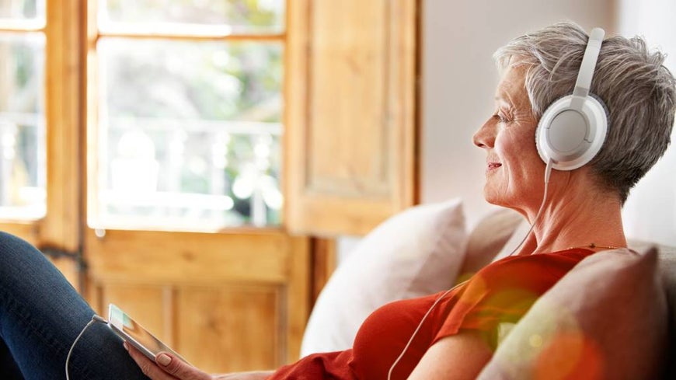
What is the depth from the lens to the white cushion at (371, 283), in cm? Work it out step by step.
Opposite edges: (304, 331), (466, 234)
Actual span parallel to the image plane ~ 28.9 cm
Span in the image = sqrt((466 - 304)**2 + (331 - 234)**2) = 189 px
Focal length ~ 1690 px
Distance from the camera = focal length * actual span / span in the image = 1690 * 28.9 / 189 = 258.4 cm
